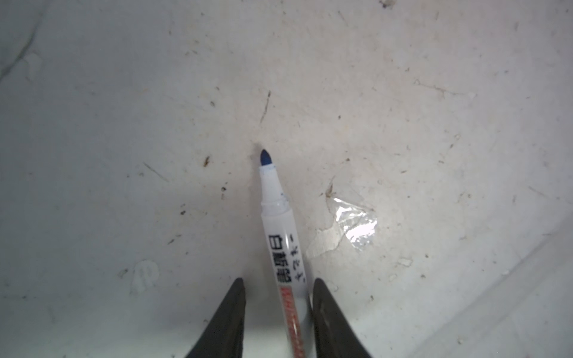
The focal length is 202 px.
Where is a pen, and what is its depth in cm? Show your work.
Location: (281, 236)
Edge pixels: (271, 257), (301, 250)
Apparent size = sqrt((301 - 271)**2 + (257 - 250)**2) = 31 px
True size ~ 1.4 cm
Distance from the camera = focal length * true size / apparent size = 202 * 1.4 / 31 = 9.1 cm
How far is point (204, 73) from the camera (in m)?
0.084
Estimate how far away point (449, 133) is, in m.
0.094
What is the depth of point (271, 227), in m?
0.087
